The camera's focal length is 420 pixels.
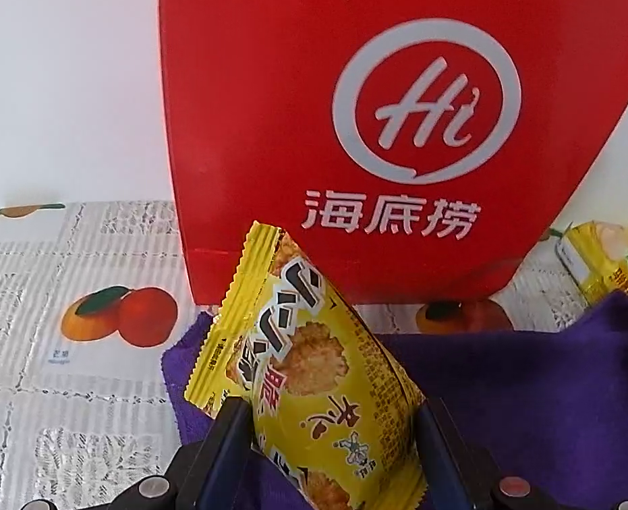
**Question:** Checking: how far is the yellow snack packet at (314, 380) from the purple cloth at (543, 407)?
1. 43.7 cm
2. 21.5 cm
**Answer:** 2

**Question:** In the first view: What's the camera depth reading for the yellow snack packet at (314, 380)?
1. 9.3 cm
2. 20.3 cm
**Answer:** 1

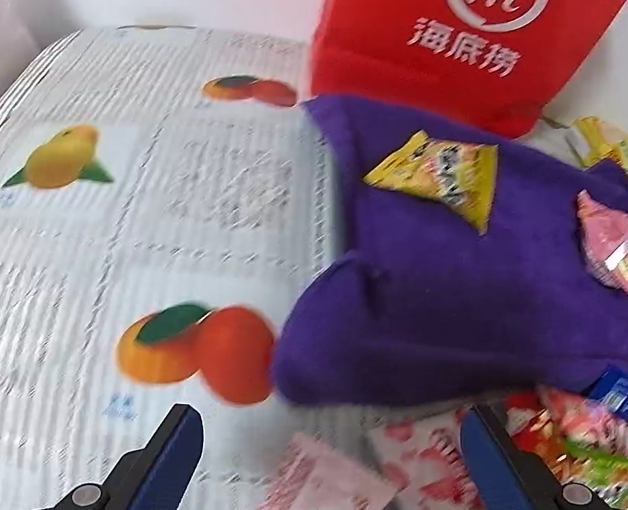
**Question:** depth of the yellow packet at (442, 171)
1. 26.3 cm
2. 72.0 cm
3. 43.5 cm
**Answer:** 1

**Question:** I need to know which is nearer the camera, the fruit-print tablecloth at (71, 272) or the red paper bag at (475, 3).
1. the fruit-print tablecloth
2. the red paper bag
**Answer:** 1

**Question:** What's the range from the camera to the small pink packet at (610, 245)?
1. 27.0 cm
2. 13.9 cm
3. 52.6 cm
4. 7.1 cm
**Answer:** 1

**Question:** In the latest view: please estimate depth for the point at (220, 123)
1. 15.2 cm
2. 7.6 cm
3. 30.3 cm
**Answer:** 3

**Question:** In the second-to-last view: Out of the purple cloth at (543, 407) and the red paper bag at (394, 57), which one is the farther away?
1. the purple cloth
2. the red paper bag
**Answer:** 1

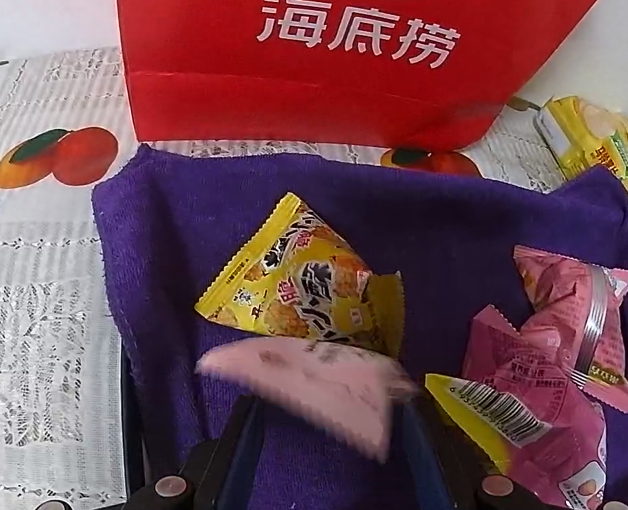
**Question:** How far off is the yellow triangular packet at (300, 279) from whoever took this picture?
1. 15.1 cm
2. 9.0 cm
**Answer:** 1

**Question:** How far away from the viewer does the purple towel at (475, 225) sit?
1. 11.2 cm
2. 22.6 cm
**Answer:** 2

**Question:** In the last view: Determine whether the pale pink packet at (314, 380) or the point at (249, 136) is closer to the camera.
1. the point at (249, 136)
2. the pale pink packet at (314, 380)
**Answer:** 2

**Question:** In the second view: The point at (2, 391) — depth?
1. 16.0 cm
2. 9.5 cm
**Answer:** 1

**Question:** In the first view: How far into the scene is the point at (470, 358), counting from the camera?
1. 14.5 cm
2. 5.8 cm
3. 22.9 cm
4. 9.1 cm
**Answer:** 3

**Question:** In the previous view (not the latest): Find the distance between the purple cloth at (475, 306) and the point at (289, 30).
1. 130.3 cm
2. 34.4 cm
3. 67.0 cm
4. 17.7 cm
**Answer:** 2

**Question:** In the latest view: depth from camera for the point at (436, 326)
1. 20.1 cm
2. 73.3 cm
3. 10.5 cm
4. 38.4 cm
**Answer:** 1

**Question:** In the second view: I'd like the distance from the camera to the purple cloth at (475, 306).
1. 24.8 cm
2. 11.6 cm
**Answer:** 1

